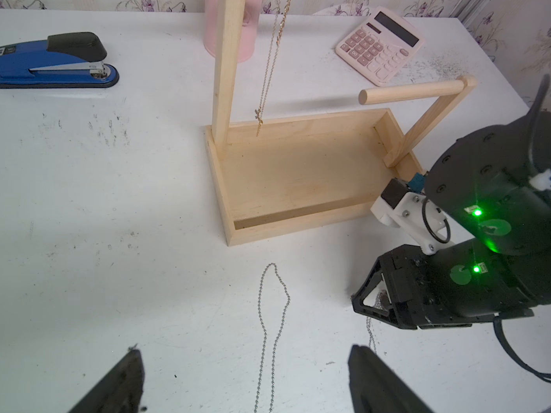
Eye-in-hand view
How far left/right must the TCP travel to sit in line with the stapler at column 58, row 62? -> Left by 254 millimeters
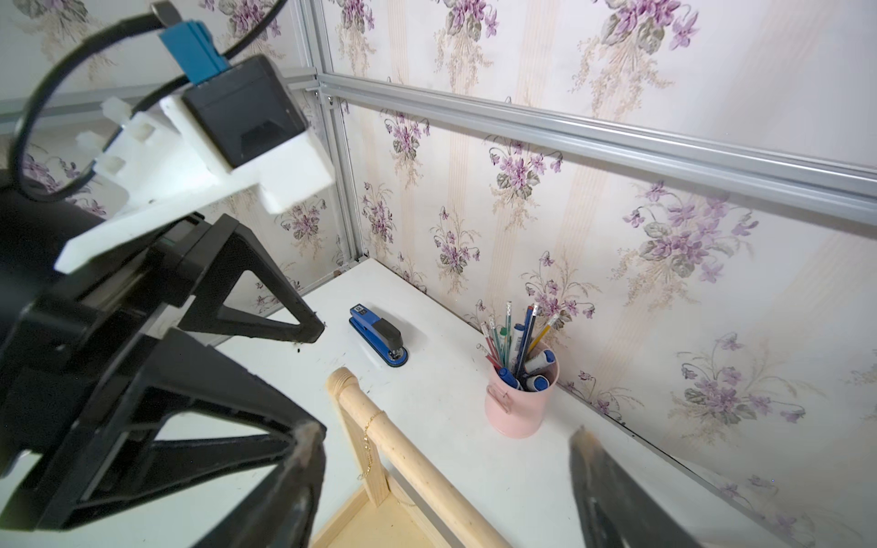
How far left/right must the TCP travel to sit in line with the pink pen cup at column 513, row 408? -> Right by 95 millimeters
